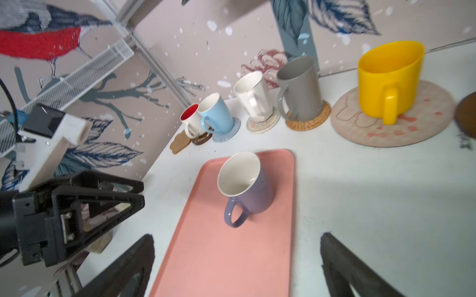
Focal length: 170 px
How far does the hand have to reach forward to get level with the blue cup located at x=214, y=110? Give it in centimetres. 40.7
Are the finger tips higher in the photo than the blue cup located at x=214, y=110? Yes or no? No.
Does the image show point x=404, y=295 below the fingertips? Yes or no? Yes.
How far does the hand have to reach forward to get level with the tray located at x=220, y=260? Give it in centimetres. 12.3
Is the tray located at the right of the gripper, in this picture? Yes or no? No.
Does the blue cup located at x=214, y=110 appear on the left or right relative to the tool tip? left
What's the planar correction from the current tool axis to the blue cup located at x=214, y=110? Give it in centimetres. left by 6.1 and down by 4.3
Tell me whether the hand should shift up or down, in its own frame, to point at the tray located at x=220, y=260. down
